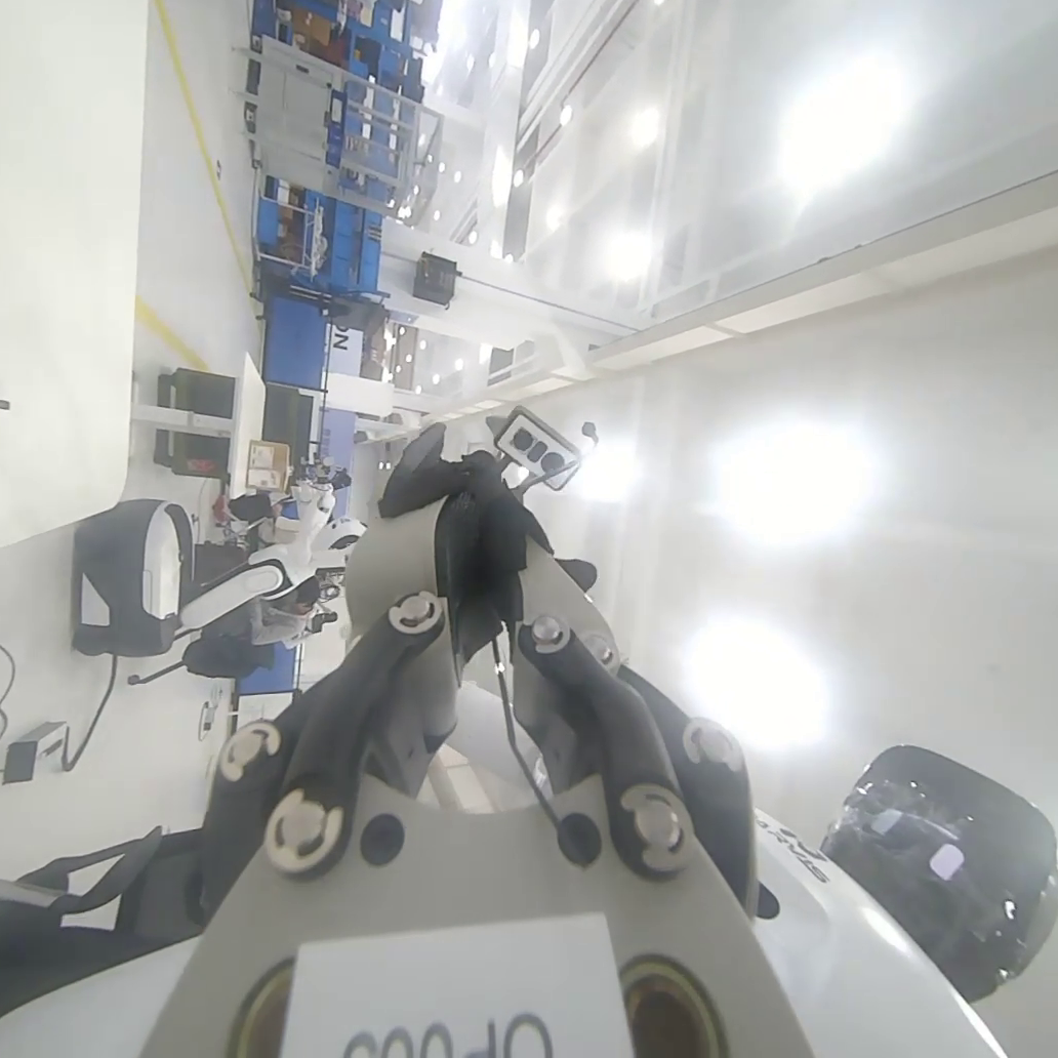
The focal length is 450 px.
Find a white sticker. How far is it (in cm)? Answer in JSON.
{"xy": [533, 988], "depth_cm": 4.8}
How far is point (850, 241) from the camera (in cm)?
408.6
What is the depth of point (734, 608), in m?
4.84
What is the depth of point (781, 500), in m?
4.69
